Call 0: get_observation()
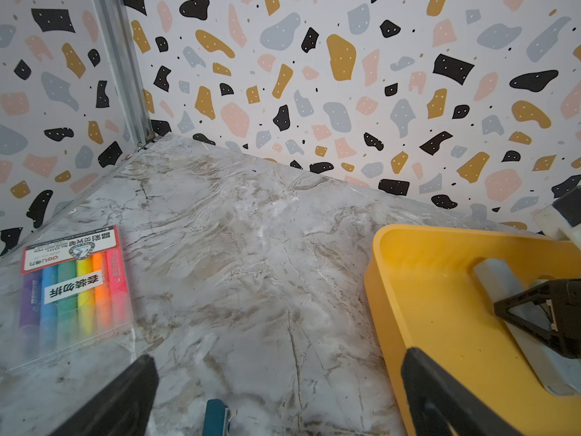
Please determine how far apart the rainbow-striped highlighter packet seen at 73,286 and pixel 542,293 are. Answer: About 46 cm, straight-line.
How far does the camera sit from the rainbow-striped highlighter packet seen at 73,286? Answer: Depth: 23 cm.
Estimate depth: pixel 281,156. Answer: Around 49 cm.
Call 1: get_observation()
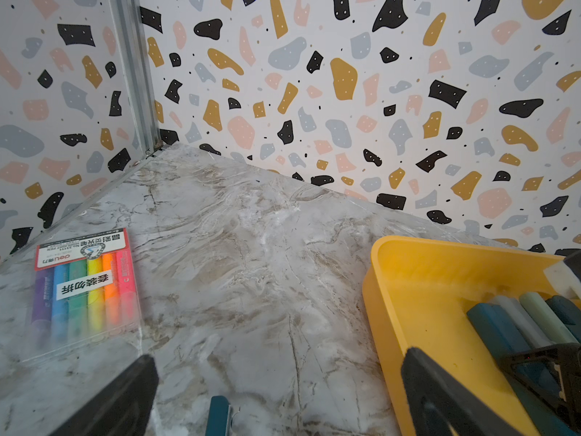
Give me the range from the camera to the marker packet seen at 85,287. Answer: The depth is 24 cm.
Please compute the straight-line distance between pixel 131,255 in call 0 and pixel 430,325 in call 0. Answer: Around 36 cm.
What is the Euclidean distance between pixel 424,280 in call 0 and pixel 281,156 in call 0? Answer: I get 31 cm.
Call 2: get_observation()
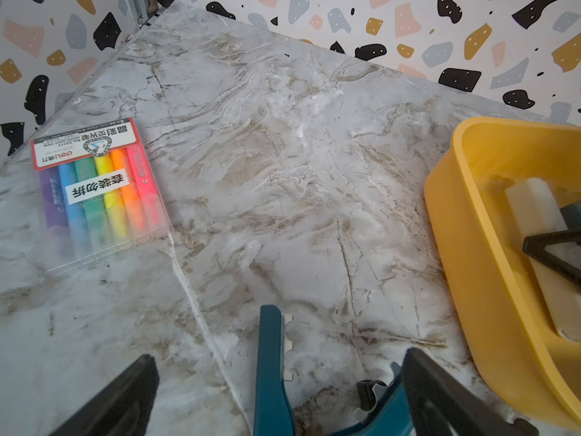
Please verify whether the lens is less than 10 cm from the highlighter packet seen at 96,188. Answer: no
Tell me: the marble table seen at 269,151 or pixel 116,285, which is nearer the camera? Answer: That's pixel 116,285.
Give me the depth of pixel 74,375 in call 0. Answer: Roughly 20 cm from the viewpoint.
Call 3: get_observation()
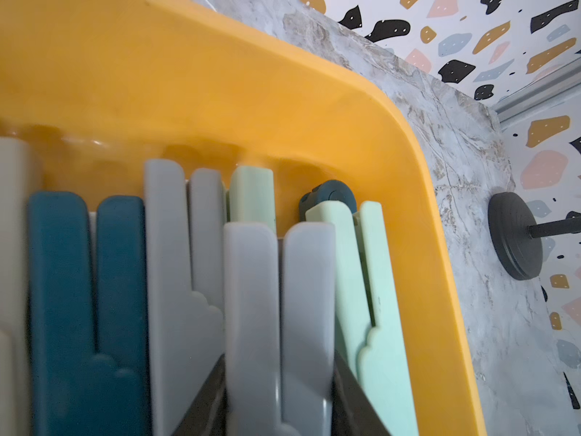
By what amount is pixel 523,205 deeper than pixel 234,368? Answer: The gap is 28 cm.
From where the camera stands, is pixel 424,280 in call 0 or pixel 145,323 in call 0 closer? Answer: Closer: pixel 145,323 in call 0
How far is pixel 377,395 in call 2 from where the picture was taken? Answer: Somewhere near 16 cm.
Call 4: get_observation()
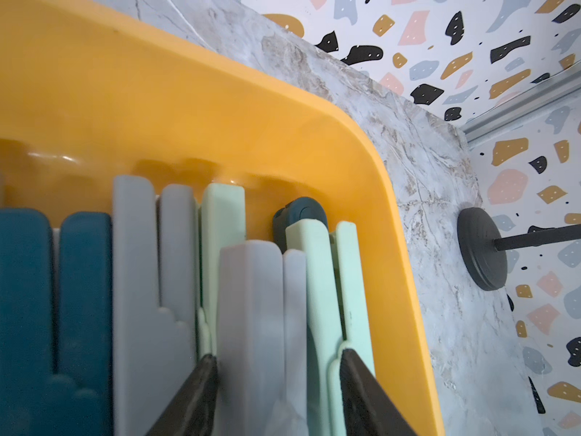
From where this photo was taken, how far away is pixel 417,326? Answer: It's 12 cm away.
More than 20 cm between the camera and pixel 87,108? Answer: no
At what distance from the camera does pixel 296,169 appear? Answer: Roughly 15 cm.
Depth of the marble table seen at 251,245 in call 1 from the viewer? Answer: I'd say 35 cm.
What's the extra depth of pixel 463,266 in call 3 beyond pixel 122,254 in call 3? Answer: Around 18 cm deeper.
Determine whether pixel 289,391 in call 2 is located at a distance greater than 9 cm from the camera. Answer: yes
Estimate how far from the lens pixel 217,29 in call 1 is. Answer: 39 cm.
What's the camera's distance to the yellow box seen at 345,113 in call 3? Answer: Roughly 13 cm from the viewpoint.
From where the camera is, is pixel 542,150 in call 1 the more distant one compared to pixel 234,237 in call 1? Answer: yes
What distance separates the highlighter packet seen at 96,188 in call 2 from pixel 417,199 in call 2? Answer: Somewhere around 32 cm.
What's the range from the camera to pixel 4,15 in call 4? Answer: Maybe 6 cm.
